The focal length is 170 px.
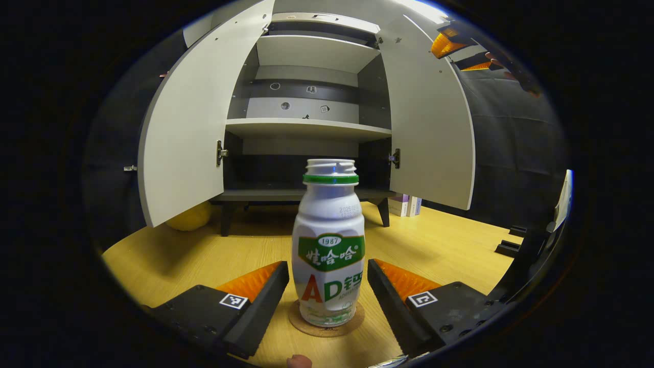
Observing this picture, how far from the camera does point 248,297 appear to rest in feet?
0.239

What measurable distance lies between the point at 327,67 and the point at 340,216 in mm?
858

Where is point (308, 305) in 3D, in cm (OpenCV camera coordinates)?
(-1.5, 12.2, 10.9)

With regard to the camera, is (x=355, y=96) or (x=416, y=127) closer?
(x=416, y=127)

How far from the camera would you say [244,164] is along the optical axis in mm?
586

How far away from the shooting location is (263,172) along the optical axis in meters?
0.614

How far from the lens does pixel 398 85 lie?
1.183ft

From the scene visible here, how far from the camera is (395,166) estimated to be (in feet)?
1.437

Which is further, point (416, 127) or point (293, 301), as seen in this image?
point (416, 127)

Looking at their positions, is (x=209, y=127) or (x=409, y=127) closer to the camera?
(x=209, y=127)

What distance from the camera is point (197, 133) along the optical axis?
0.676 feet

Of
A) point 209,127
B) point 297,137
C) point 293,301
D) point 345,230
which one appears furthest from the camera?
point 297,137

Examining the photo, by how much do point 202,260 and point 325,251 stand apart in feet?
1.092

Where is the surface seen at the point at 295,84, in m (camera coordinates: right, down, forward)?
(-0.140, -0.524, 0.594)

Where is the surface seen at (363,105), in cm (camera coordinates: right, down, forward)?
(16.9, -41.4, 64.2)

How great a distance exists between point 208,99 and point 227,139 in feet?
0.605

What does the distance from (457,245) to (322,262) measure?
0.464 metres

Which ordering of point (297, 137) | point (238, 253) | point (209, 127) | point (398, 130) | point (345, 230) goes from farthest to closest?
1. point (297, 137)
2. point (398, 130)
3. point (238, 253)
4. point (209, 127)
5. point (345, 230)

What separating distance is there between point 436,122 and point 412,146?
0.105m

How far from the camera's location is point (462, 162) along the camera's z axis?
23.0cm

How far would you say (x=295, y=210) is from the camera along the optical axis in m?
0.679

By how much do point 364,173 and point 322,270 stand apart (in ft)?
1.929

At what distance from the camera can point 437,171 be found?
296 mm
